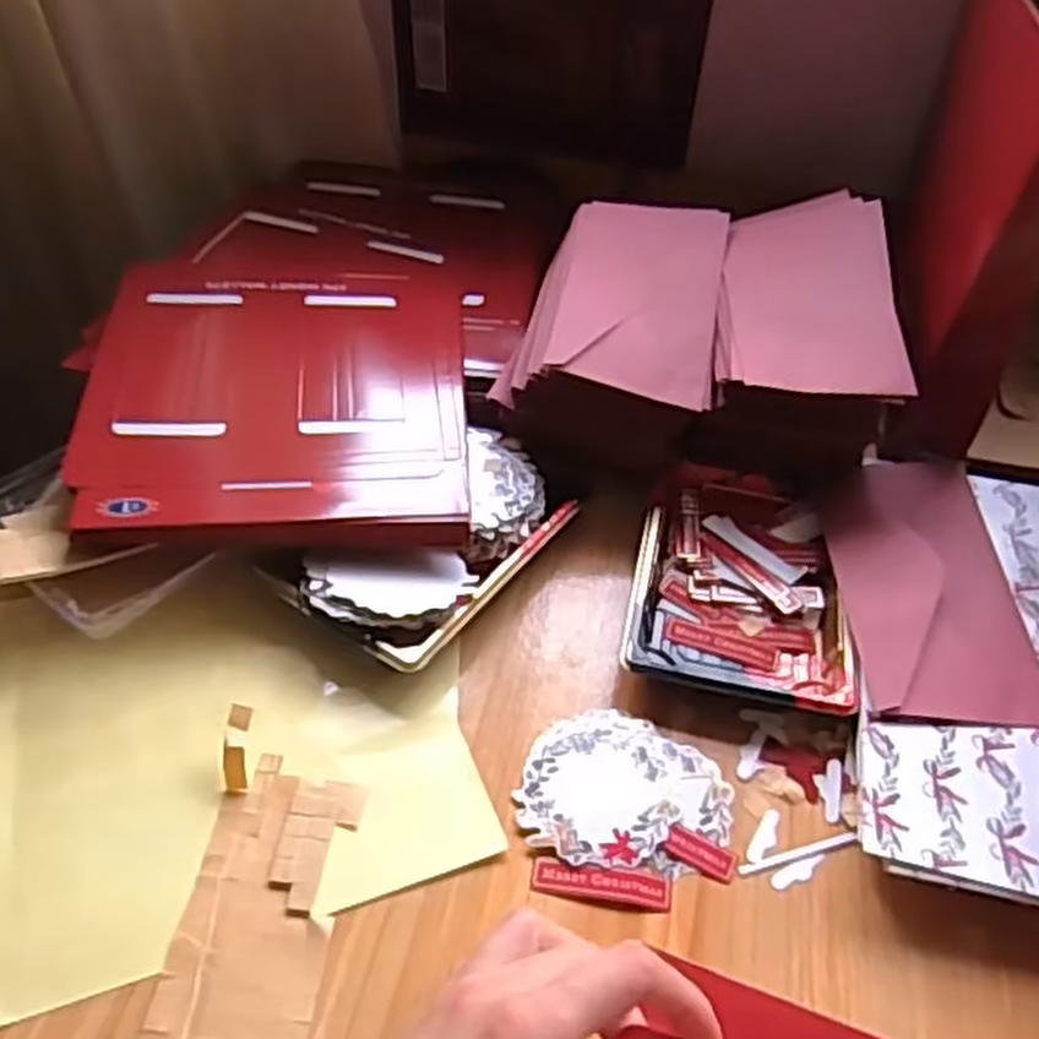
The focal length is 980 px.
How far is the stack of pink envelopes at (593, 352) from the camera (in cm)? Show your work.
Opposite edges: (607, 202), (609, 465)
Physical size ~ 16.3 cm
Size in pixels = sqrt((609 - 607)**2 + (465 - 202)**2) = 263 px
Depth = focal length * physical size / size in pixels = 980 * 16.3 / 263 = 60.7 cm
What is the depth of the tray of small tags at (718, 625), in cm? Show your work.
Opposite edges: (740, 476), (740, 695)
Physical size ~ 11.8 cm
Size in pixels = 695 - 476 = 219 px
Depth = focal length * physical size / size in pixels = 980 * 11.8 / 219 = 52.8 cm
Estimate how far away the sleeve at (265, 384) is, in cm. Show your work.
Opposite edges: (77, 412), (465, 412)
Physical size ~ 23.1 cm
Size in pixels = 465 - 77 = 388 px
Depth = focal length * physical size / size in pixels = 980 * 23.1 / 388 = 58.3 cm
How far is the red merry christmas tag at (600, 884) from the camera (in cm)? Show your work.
Opposite edges: (531, 873), (671, 895)
Physical size ~ 6.0 cm
Size in pixels = sqrt((671 - 531)**2 + (895 - 873)**2) = 142 px
Depth = focal length * physical size / size in pixels = 980 * 6.0 / 142 = 41.4 cm
